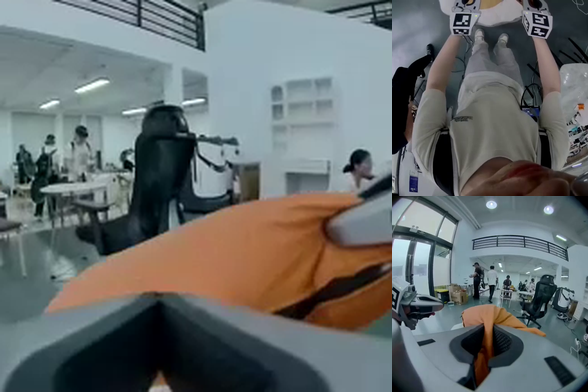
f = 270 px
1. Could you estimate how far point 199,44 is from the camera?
Point 199,44 sits about 15.6 feet away.
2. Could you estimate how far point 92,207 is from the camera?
Point 92,207 sits about 4.3 feet away.
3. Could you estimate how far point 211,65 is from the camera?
Point 211,65 sits about 15.1 feet away.
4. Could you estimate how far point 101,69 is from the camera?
Point 101,69 sits about 14.0 feet away.
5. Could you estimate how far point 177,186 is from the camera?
Point 177,186 sits about 4.7 feet away.
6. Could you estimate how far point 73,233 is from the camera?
Point 73,233 sits about 9.4 feet away.
